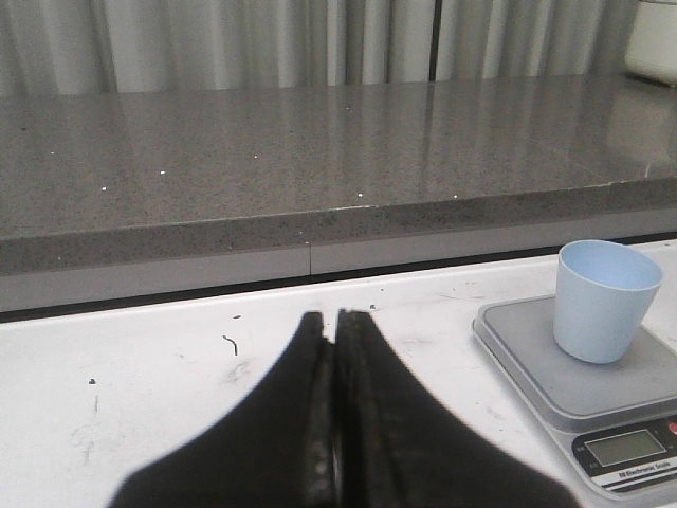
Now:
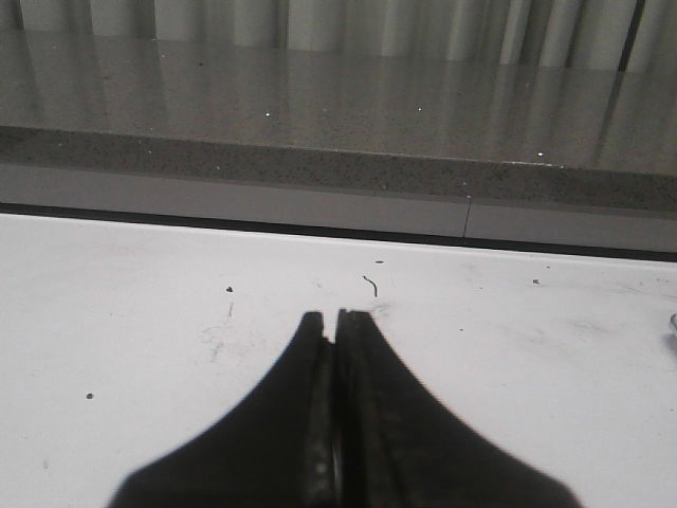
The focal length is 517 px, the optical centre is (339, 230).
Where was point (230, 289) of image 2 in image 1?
[92, 381]
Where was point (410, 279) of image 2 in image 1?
[266, 330]
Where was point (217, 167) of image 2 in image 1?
[58, 258]
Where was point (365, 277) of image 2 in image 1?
[225, 337]
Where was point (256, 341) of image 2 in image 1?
[126, 431]
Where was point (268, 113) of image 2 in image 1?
[104, 187]
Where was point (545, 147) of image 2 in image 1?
[364, 186]
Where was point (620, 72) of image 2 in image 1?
[431, 83]
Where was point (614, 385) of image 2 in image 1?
[433, 392]
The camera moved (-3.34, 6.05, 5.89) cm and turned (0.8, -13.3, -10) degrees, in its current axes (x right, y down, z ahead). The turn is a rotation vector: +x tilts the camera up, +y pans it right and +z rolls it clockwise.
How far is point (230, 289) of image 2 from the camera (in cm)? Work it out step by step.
Same point in image 1: (92, 381)
Lens distortion: small
Without the rotation = (92, 381) rotated by (-0.8, 13.3, 10) degrees = (205, 344)
Shift in y = 344 - 289 = 55 px
Pixels from centre = 344 - 230 = 114 px
Depth = (focal length * move down - pixels from centre * move ahead) / shift = (517 * 6.05 - 114 * 5.89) / 55 = (3127.85 - 671.46) / 55 = 2456.39 / 55 = 44.7 cm
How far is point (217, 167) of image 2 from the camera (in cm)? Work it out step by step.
Same point in image 1: (58, 258)
Lens distortion: small
Without the rotation = (58, 258) rotated by (-0.8, 13.3, 10) degrees = (197, 227)
Shift in y = 227 - 167 = 60 px
Pixels from centre = 227 - 230 = -3 px
Depth = (focal length * move down - pixels from centre * move ahead) / shift = (517 * 6.05 - (-3) * 5.89) / 60 = (3127.85 - (-17.67)) / 60 = 3145.52 / 60 = 52.4 cm
